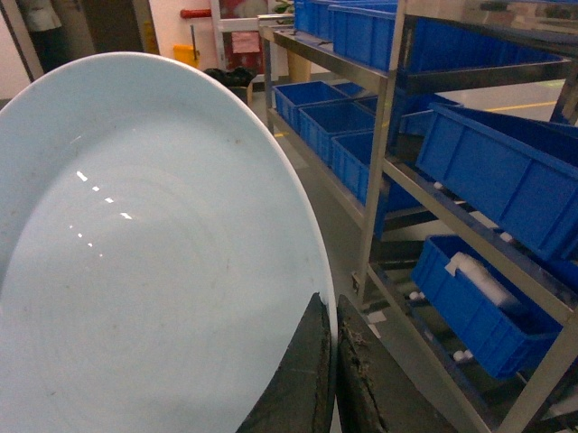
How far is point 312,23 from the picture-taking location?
1.867 meters

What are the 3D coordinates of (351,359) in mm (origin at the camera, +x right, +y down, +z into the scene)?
(12, 28, 76)

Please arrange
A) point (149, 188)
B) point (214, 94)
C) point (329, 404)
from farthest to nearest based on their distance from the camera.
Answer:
1. point (149, 188)
2. point (214, 94)
3. point (329, 404)

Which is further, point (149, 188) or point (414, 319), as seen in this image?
point (414, 319)

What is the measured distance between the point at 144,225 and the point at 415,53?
3.689 feet

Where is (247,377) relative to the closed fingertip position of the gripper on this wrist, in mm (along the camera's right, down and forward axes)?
(-23, 25, 11)

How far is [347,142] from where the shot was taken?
161.9 centimetres

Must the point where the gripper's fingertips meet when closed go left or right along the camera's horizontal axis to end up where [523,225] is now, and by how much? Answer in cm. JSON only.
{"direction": "right", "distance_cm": 44.5}

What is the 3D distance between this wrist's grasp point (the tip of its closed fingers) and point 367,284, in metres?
1.308

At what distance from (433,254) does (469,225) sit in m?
0.359

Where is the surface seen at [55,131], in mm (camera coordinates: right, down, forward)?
(-95, -37, 143)

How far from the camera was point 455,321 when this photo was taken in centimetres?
104.5

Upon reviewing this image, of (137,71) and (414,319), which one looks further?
(414,319)

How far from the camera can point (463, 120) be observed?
0.834 meters

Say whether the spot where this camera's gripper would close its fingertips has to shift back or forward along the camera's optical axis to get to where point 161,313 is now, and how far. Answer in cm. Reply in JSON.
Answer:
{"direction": "forward", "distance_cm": 2.8}

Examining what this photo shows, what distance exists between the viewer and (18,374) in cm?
14.1

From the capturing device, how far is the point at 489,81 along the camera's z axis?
1.116 meters

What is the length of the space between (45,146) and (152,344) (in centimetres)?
9.1

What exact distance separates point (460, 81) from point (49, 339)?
1.205 m

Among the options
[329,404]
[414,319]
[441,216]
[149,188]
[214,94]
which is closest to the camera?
[329,404]

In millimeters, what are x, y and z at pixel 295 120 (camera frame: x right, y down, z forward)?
(11, -582, 2020)

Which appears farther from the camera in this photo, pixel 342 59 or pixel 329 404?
pixel 342 59

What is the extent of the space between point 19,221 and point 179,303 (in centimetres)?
8.5

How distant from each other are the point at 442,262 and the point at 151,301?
107.7 centimetres

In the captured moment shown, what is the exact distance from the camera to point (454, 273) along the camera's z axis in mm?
1036

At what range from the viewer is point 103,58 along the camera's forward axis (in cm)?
12.0

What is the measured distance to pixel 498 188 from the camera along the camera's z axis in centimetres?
75.8
